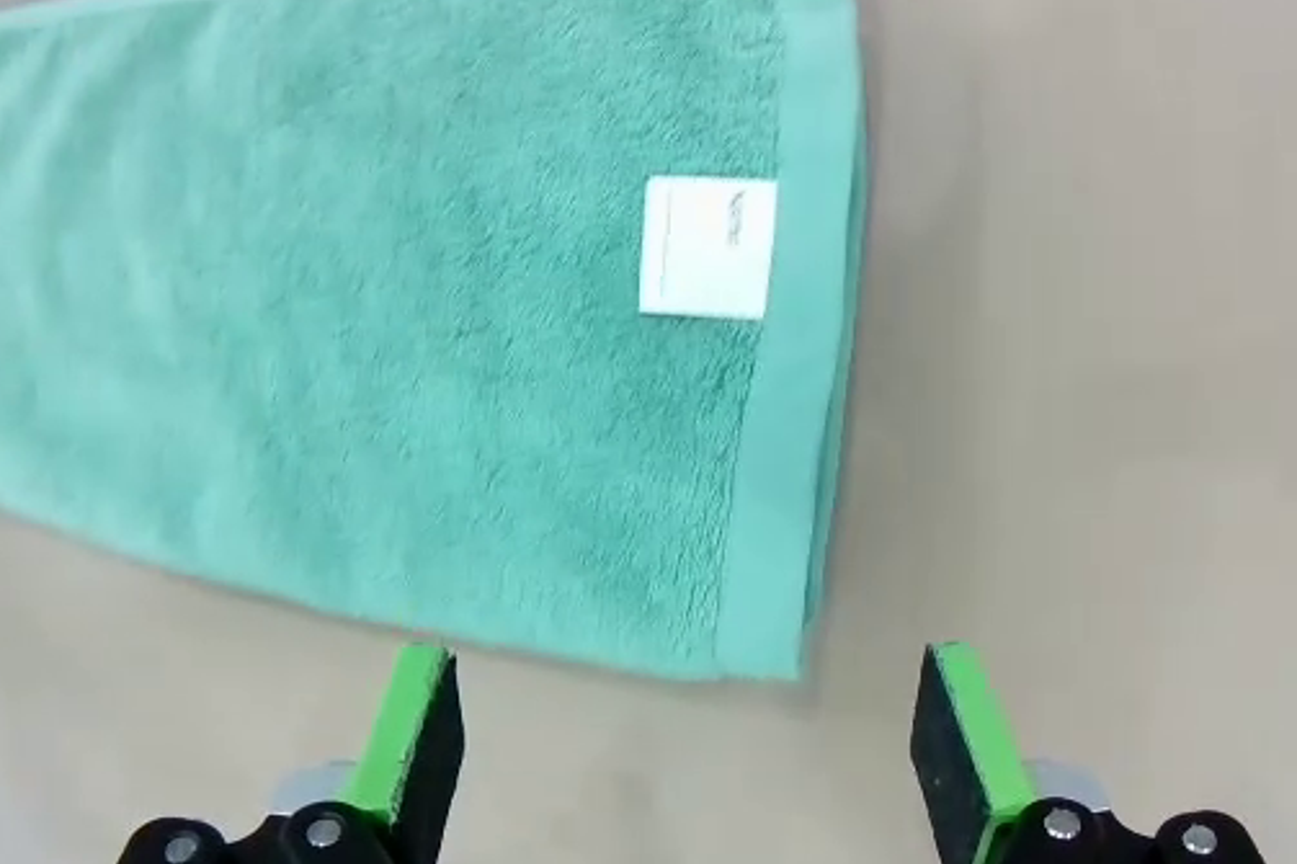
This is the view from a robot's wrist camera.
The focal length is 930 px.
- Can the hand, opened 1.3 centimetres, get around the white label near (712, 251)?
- no
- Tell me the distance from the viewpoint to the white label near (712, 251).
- 8.6 inches
